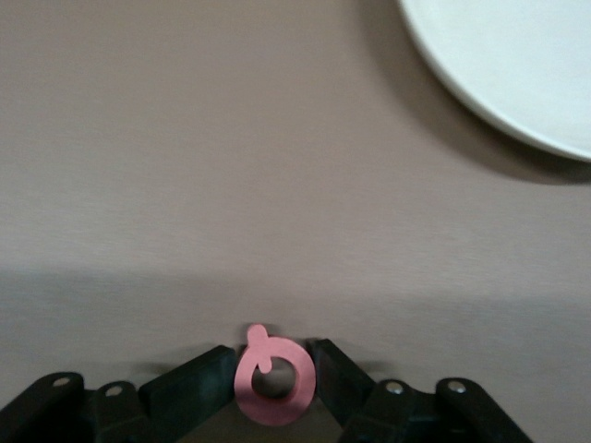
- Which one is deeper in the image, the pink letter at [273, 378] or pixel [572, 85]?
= pixel [572, 85]
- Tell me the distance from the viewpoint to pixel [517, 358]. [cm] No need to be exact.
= 15
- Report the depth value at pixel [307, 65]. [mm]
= 170
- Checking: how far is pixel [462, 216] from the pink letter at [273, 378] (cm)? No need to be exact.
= 11
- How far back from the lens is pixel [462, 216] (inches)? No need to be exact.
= 6
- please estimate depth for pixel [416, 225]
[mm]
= 159
